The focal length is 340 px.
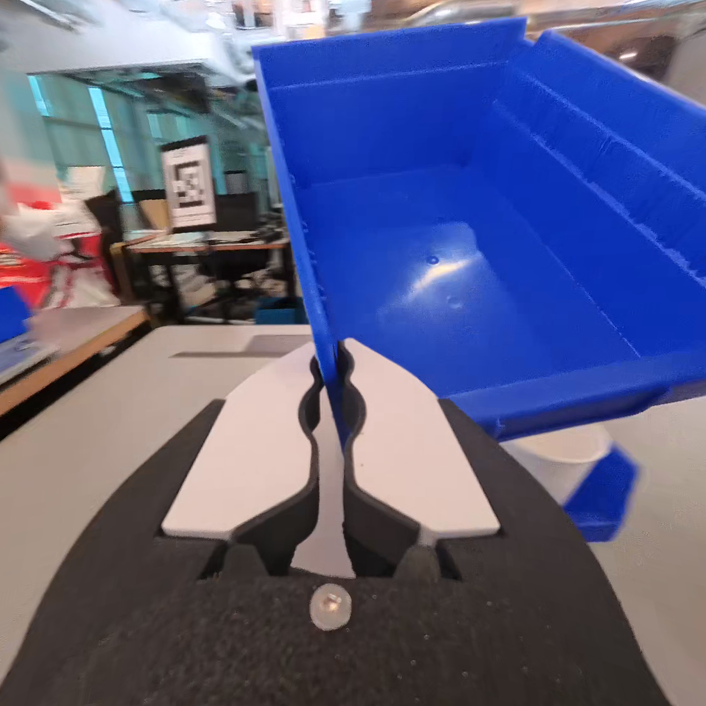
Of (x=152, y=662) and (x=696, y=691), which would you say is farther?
(x=696, y=691)

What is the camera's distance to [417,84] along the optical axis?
0.289m

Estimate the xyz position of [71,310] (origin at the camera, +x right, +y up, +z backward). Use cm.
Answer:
(-73.3, 10.6, -85.2)

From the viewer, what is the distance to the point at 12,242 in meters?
0.799

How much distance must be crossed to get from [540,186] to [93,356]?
867 millimetres

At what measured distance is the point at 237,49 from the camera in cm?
454.4

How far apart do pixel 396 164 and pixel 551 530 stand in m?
0.338

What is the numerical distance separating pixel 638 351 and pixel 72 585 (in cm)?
27.6

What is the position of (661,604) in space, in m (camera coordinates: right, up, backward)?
(0.255, -0.211, -0.289)

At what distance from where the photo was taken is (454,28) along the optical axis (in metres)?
0.271

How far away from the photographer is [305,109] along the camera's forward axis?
11.13 inches

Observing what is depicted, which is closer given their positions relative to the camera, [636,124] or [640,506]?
[636,124]

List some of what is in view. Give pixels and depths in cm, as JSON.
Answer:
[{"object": "blue plastic bin", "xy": [502, 270], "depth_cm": 26.3}, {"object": "grey table", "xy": [60, 469], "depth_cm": 42.1}, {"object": "white cup", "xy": [559, 460], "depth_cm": 28.6}]

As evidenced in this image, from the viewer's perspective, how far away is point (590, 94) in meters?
0.239

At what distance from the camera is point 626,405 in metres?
0.153

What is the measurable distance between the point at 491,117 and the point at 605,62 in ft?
0.314

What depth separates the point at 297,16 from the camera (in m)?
3.999

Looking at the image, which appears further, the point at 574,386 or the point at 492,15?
the point at 492,15
